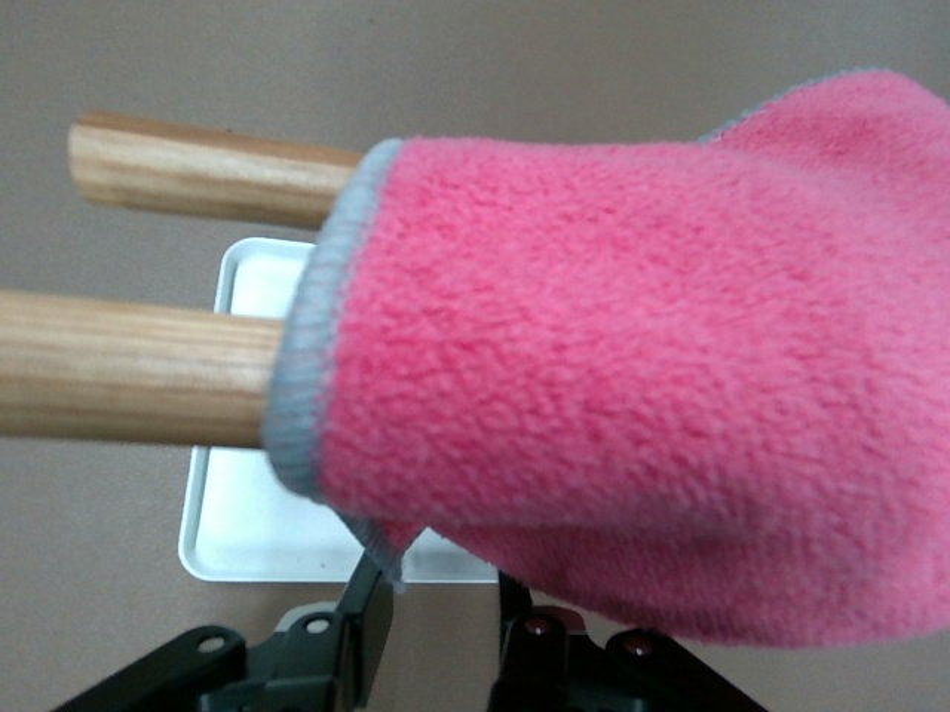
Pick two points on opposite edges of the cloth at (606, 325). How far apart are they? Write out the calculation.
Physical span ≈ 7.0 cm
Edge pixels: (606, 146), (606, 614)
Apparent span = 614 − 146 = 468 px
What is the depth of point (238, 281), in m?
0.183
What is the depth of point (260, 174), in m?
0.090
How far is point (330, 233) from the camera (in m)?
0.065
